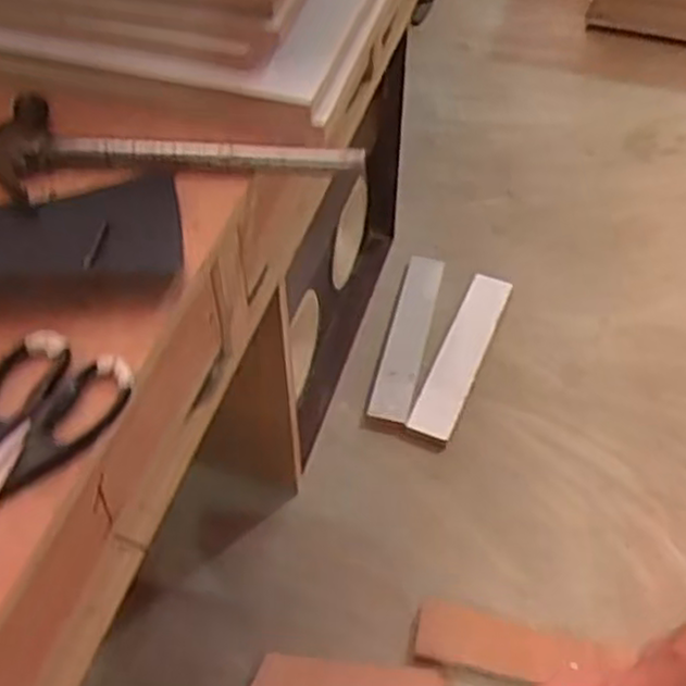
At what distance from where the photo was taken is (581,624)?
106.4 centimetres

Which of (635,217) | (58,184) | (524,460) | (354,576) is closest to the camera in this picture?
(58,184)

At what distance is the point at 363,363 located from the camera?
4.318ft

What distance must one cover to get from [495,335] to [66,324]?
93.2cm

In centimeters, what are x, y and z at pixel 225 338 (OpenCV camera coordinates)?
(-10.5, -0.4, 72.0)

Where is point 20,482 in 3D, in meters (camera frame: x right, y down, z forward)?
(-0.199, 0.086, 0.497)

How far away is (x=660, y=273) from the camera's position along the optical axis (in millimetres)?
1496

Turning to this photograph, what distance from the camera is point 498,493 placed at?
3.949 feet

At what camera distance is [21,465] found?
1.639 feet

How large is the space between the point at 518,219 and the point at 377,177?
1.102ft

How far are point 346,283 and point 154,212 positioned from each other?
79.3cm

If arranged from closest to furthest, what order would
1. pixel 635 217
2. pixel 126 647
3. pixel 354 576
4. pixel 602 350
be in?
pixel 126 647 < pixel 354 576 < pixel 602 350 < pixel 635 217

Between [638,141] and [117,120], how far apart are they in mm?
1319

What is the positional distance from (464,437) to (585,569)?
0.262 m

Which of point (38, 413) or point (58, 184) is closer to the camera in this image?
point (38, 413)

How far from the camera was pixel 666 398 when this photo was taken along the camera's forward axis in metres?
1.319

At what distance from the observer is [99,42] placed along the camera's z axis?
704 millimetres

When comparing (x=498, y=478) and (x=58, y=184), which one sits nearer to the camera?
(x=58, y=184)

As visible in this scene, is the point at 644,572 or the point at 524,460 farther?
the point at 524,460

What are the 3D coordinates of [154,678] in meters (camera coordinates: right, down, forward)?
(-0.237, 0.423, 1.018)

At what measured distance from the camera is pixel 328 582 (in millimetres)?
1122

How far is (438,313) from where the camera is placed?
4.632 ft

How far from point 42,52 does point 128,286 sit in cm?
27.2
